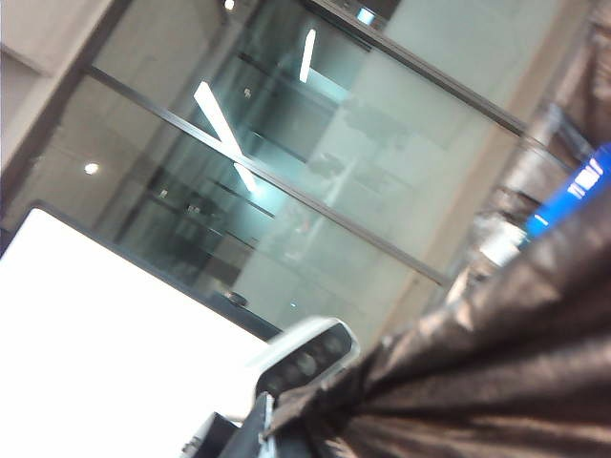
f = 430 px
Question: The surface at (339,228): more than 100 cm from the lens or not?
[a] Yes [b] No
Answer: a

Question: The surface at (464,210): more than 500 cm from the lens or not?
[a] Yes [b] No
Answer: b

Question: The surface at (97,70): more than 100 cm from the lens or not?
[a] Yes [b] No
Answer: a

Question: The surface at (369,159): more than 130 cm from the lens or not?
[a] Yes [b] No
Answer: a

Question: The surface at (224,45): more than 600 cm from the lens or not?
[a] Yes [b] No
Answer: b

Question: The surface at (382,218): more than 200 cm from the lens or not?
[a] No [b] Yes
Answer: b

